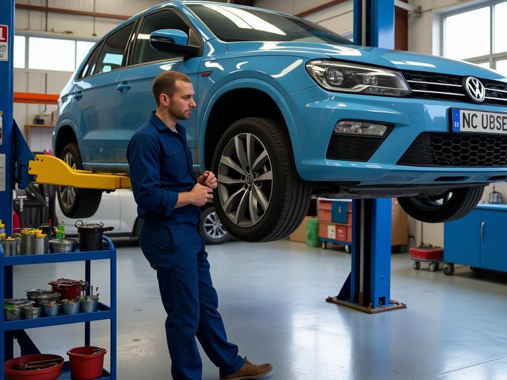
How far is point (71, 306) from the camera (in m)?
3.129
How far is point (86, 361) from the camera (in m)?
3.162
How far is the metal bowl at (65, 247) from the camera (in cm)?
312.5
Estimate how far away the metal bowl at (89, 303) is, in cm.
319.9
